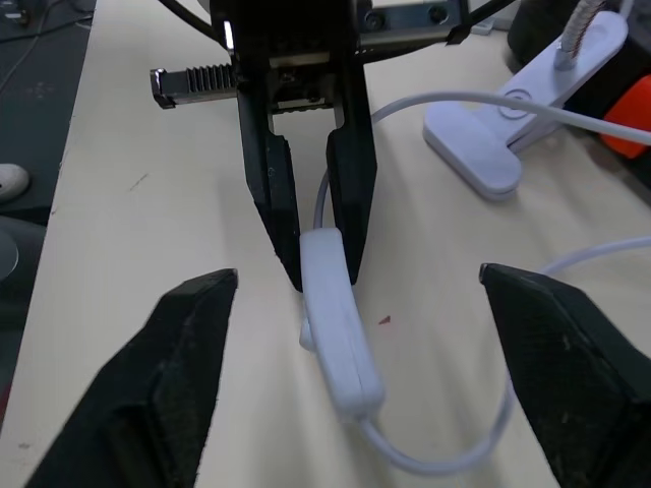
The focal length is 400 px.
Input: Next, the distance between the switch at (338, 329) and pixel (292, 107). I need it in cm. Roughly is fine.
Output: approximately 10 cm
Input: Next, the distance between pixel (25, 184) and pixel (564, 62). I need it in cm. Roughly is fine.
Output: approximately 121 cm
Input: Next, the distance between pixel (440, 430) and pixel (581, 355). I need it in cm. Roughly is fine.
Output: approximately 13 cm
Input: Next, the distance between pixel (323, 50) and pixel (320, 307). I need it in cm. Roughly is fine.
Output: approximately 8 cm
Input: What's the distance to pixel (564, 62) from the camera position, in cm? Roughly is fine.
Output: approximately 22 cm
Input: Depth to the switch at (338, 329), please. I need it in cm. Roughly is fine.
Output: approximately 10 cm
